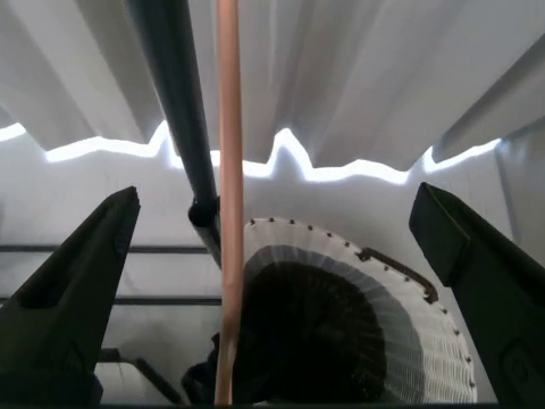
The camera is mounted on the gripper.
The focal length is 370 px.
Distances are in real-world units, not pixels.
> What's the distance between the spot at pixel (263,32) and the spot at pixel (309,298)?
I get 67.5cm.
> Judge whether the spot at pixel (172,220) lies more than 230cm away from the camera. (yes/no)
no
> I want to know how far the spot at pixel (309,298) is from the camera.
Approximately 101.3cm.
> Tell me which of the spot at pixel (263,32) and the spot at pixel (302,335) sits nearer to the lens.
The spot at pixel (263,32), it seems.
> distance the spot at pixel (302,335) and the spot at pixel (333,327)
approx 8.8cm
